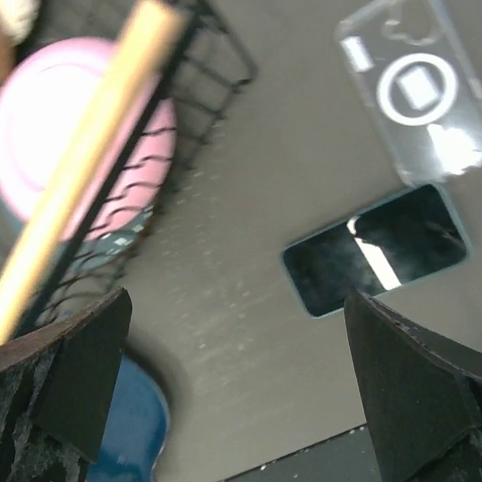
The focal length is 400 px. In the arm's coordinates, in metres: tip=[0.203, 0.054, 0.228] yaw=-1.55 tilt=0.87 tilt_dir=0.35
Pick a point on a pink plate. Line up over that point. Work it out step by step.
Pink plate: at (42, 100)
Going straight down, the gripper lands at: (326, 253)
Offset right in the picture ~ -0.254 m
Offset up in the picture ~ 0.139 m
Picture right, in the arm's axes = (cos(yaw), sin(yaw)) = (cos(-1.55), sin(-1.55)) = (0.021, -1.000)
Picture up, in the arm's axes = (-sin(yaw), cos(yaw)) = (1.000, 0.021)
Move = offset right * picture right + offset up * picture up = -0.254 * (0.021, -1.000) + 0.139 * (1.000, 0.021) = (0.134, 0.257) m
New position = tip + move = (0.203, 0.054) + (0.134, 0.257) = (0.337, 0.311) m
Distance to move = sqrt(0.134**2 + 0.257**2) = 0.290 m
Lined up to begin with (within 0.02 m)? 0.290 >= 0.02, so no
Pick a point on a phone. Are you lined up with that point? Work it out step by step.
Phone: at (407, 236)
Going straight down, the gripper lands at: (326, 253)
Offset right in the picture ~ 0.065 m
Offset up in the picture ~ 0.016 m
Picture right, in the arm's axes = (cos(yaw), sin(yaw)) = (cos(-1.55), sin(-1.55)) = (0.021, -1.000)
Picture up, in the arm's axes = (-sin(yaw), cos(yaw)) = (1.000, 0.021)
Move = offset right * picture right + offset up * picture up = 0.065 * (0.021, -1.000) + 0.016 * (1.000, 0.021) = (0.017, -0.065) m
New position = tip + move = (0.203, 0.054) + (0.017, -0.065) = (0.220, -0.011) m
Distance to move = sqrt(0.017**2 + (-0.065)**2) = 0.067 m
Lined up (within 0.02 m)? 0.067 >= 0.02, so no
